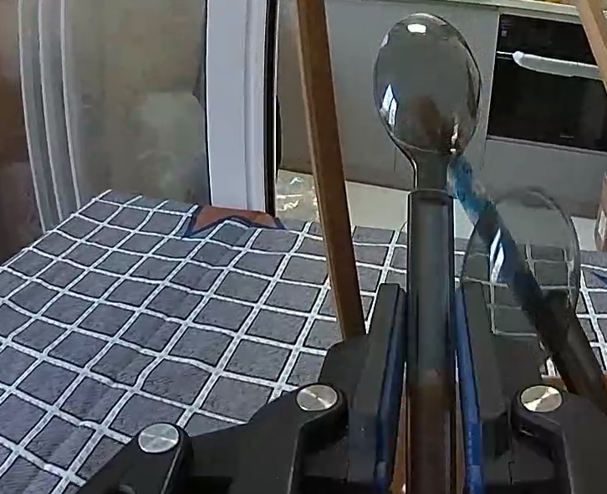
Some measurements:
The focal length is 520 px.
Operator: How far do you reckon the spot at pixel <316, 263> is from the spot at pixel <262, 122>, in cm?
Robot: About 15.2cm apart.
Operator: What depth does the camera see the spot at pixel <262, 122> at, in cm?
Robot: Depth: 49.6cm.
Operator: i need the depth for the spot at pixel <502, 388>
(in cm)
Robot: 8.1cm.
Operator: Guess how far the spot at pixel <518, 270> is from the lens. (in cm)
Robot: Looks like 12.5cm.
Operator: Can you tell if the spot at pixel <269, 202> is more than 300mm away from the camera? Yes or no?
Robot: yes
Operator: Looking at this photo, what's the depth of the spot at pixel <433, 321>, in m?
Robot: Looks like 0.110m.
